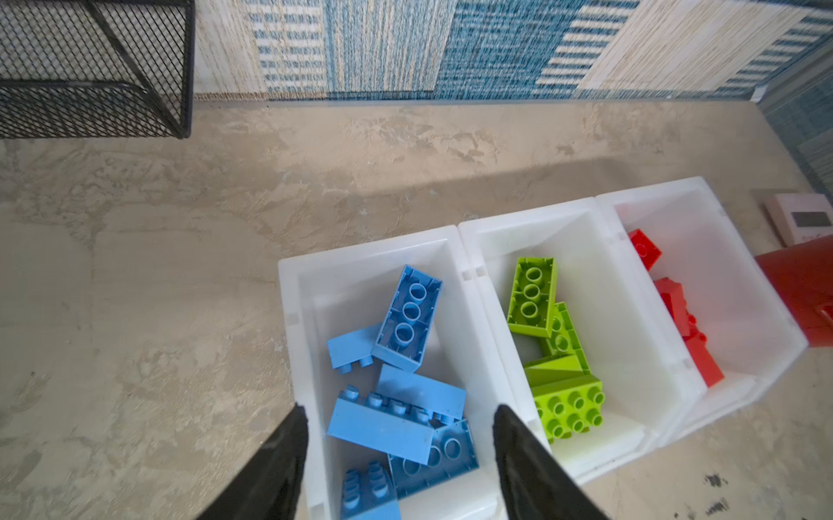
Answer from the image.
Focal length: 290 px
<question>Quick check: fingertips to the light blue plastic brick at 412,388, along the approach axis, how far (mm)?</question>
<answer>81 mm ahead.</answer>
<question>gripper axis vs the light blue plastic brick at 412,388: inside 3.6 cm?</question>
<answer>No</answer>
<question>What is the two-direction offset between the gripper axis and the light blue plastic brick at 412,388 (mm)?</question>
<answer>Move the gripper 10 mm right and 85 mm down.</answer>
